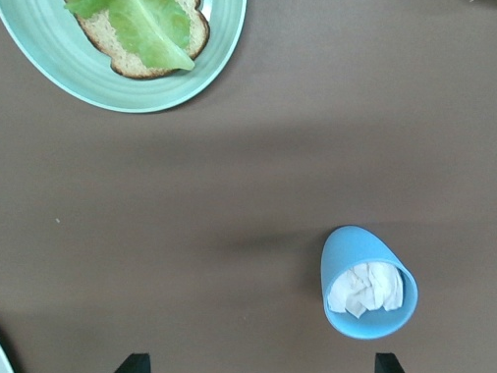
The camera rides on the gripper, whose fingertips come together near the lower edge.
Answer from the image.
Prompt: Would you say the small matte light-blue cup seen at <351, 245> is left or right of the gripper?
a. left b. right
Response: b.

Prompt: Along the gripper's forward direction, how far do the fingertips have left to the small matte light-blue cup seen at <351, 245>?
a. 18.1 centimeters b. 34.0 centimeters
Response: a.

